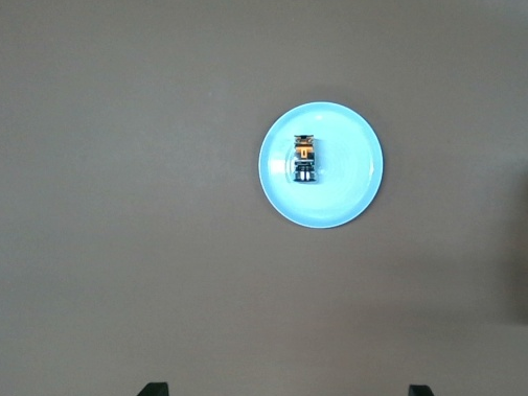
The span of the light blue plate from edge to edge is 18.4 cm.
